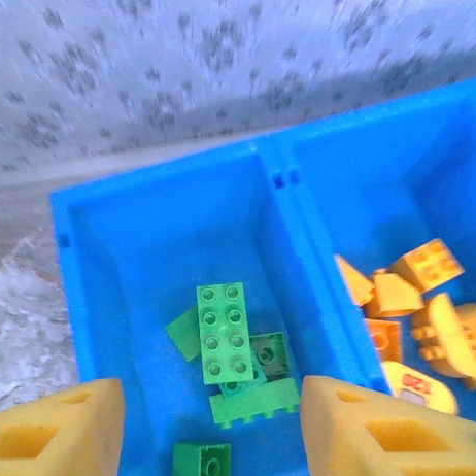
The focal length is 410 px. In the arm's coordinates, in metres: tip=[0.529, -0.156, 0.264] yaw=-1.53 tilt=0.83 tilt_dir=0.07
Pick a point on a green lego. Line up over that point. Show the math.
Green lego: at (201, 466)
Going straight down, the gripper lands at: (220, 406)
Gap right in the picture ≈ -0.015 m
Gap up in the picture ≈ -0.039 m
Picture right, in the arm's axes = (cos(yaw), sin(yaw)) = (cos(-1.53), sin(-1.53)) = (0.041, -0.999)
Picture up, in the arm's axes = (-sin(yaw), cos(yaw)) = (0.999, 0.041)
Move = gap right * picture right + gap up * picture up = -0.015 * (0.041, -0.999) + (-0.039) * (0.999, 0.041) = (-0.040, 0.013) m
Target = tip + move = (0.529, -0.156) + (-0.040, 0.013) = (0.489, -0.143) m
Distance to move = sqrt((-0.040)^2 + 0.013^2) = 0.042 m
Lined up before the move (within 0.02 m)? 0.042 >= 0.02, so no
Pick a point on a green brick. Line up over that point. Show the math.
Green brick: at (276, 396)
Going straight down, the gripper lands at: (220, 406)
Gap right in the picture ≈ 0.039 m
Gap up in the picture ≈ 0.007 m
Picture right, in the arm's axes = (cos(yaw), sin(yaw)) = (cos(-1.53), sin(-1.53)) = (0.041, -0.999)
Picture up, in the arm's axes = (-sin(yaw), cos(yaw)) = (0.999, 0.041)
Move = gap right * picture right + gap up * picture up = 0.039 * (0.041, -0.999) + 0.007 * (0.999, 0.041) = (0.009, -0.039) m
Target = tip + move = (0.529, -0.156) + (0.009, -0.039) = (0.538, -0.195) m
Distance to move = sqrt(0.009^2 + (-0.039)^2) = 0.040 m
Lined up before the move (within 0.02 m)? 0.040 >= 0.02, so no
